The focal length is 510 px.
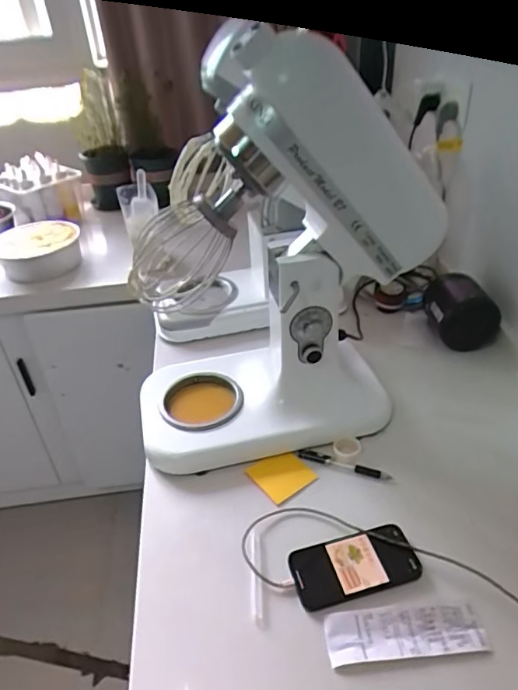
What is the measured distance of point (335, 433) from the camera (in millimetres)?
767

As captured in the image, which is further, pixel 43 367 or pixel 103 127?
pixel 103 127

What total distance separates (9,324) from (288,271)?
0.843 m

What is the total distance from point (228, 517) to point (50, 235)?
926 mm

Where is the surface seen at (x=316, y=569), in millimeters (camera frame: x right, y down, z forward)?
(69, 269, 612)

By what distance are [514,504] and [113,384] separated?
3.294 feet

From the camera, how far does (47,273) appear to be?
1.256 meters

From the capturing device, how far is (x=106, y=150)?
1602mm

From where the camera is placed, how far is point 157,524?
0.689 m

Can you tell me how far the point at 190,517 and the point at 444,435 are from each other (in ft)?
1.309

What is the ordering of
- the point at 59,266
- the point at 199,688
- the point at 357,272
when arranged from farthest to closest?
the point at 59,266, the point at 357,272, the point at 199,688

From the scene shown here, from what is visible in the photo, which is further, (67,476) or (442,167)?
(67,476)

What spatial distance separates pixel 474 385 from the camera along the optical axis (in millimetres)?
860

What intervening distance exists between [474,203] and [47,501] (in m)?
1.508

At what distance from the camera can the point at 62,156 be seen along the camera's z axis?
157.6 cm

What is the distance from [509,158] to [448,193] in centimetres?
13.3

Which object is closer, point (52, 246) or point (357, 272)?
point (357, 272)

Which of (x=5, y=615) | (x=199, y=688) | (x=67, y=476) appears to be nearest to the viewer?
(x=199, y=688)

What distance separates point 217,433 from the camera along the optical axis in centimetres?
76.9

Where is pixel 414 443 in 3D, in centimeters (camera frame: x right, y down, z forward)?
(23.3, 14.8, 76.6)

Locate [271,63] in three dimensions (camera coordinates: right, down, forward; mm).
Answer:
(13, -298, 540)

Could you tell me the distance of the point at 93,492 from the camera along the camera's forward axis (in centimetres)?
164.1

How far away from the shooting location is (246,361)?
91.8cm
